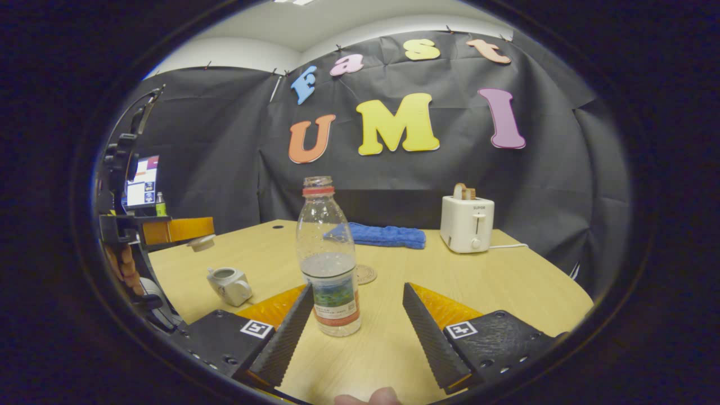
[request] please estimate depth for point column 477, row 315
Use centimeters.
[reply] about 7.4 cm
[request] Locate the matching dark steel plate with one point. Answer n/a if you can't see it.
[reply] n/a
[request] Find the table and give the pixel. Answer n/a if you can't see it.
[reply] column 506, row 281
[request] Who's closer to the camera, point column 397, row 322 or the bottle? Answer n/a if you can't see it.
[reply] the bottle
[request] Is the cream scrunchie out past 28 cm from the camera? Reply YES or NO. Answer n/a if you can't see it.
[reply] n/a
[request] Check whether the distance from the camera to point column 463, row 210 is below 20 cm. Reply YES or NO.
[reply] NO
